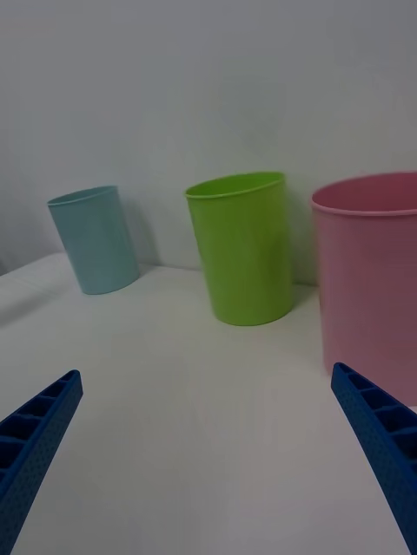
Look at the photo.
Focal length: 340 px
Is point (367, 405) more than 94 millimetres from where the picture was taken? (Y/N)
Y
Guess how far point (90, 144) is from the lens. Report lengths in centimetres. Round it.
78 centimetres
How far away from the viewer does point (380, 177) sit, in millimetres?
394 millimetres
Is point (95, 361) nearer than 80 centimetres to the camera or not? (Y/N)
Y
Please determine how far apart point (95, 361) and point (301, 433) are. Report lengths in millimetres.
335 millimetres
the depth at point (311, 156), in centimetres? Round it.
51 centimetres
